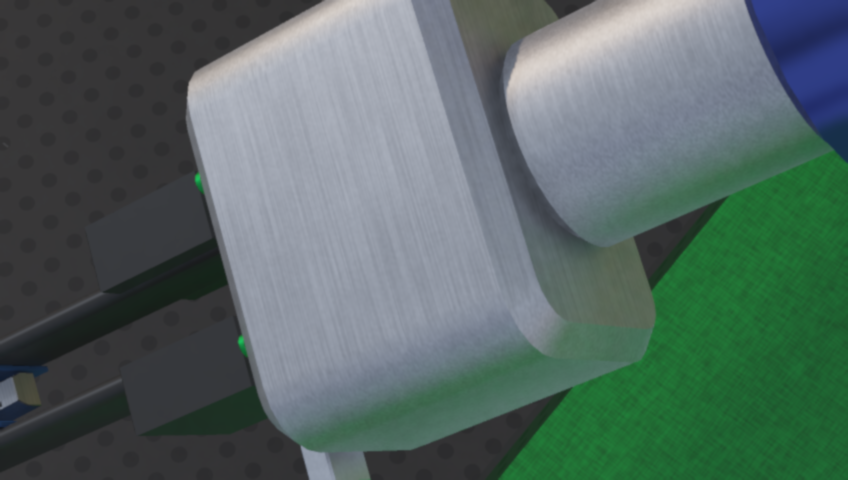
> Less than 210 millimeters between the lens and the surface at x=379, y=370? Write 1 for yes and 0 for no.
0
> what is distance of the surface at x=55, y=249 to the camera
624 millimeters
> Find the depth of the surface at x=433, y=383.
327 millimeters
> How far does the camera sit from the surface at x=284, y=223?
340 millimeters
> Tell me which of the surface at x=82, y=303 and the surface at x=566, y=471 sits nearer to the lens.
the surface at x=82, y=303
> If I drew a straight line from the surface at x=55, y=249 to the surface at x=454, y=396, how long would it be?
322 millimeters
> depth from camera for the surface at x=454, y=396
332 millimeters
